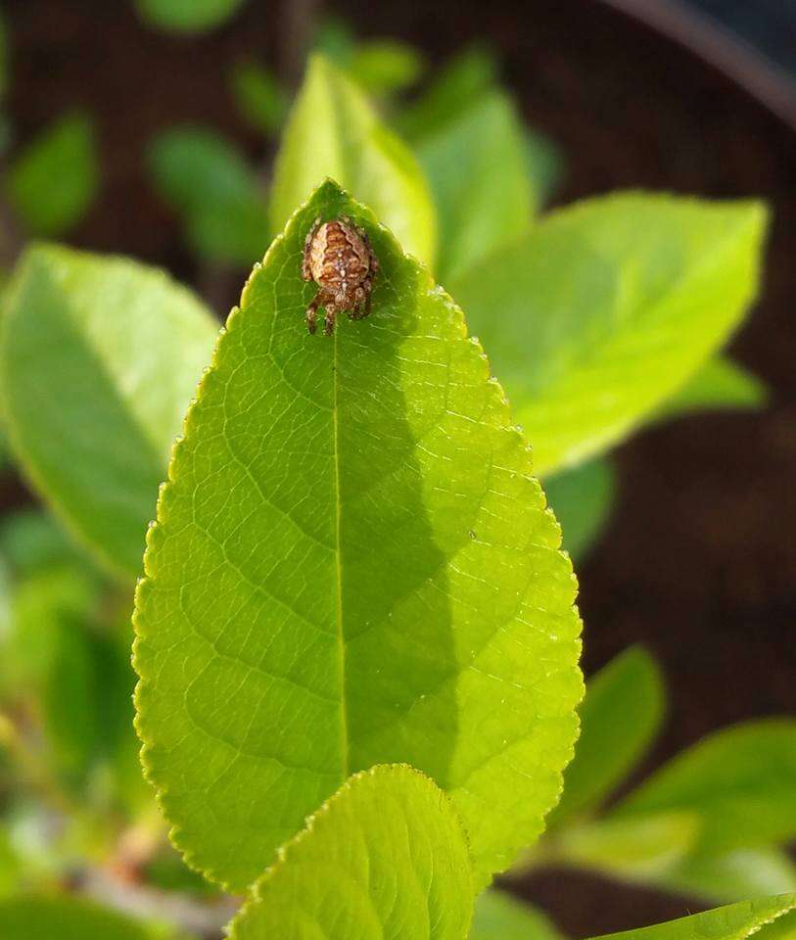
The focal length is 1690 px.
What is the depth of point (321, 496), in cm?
11.7
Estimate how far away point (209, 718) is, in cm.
11.9
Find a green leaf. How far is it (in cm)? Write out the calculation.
Pixel: (351, 574)
Edges: (267, 863), (331, 182)
Size in pixels = sqrt((331 - 267)**2 + (863 - 182)**2) = 684 px
True size ~ 4.7 cm
Distance from the camera = focal length * true size / size in pixels = 1690 * 4.7 / 684 = 11.6 cm
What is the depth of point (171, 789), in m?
0.121
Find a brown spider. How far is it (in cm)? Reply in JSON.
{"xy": [339, 270], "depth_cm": 11.3}
